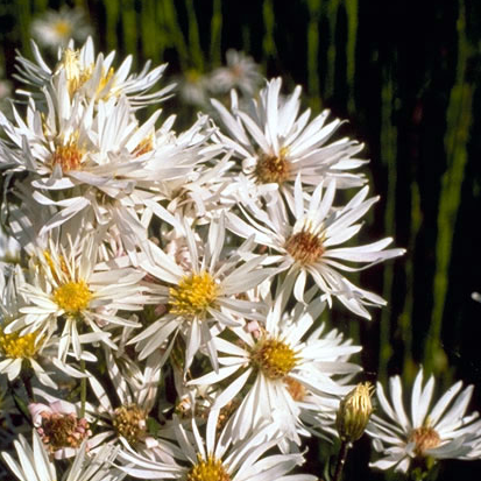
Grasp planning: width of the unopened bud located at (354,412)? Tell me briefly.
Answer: 0.6 cm or so.
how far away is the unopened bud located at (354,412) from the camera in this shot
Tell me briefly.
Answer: 25.1 cm or so.
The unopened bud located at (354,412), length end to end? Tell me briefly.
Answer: Approximately 1.1 cm.
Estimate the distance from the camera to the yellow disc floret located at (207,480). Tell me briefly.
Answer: Somewhere near 25.7 cm.
